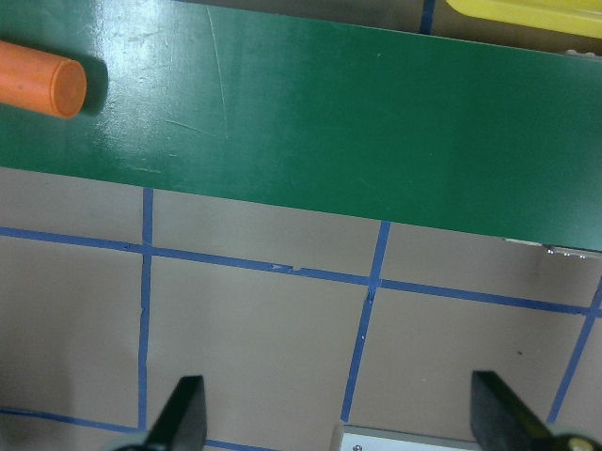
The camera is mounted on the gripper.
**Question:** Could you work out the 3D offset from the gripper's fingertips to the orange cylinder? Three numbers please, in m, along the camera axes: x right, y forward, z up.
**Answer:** -0.205, 0.162, 0.164

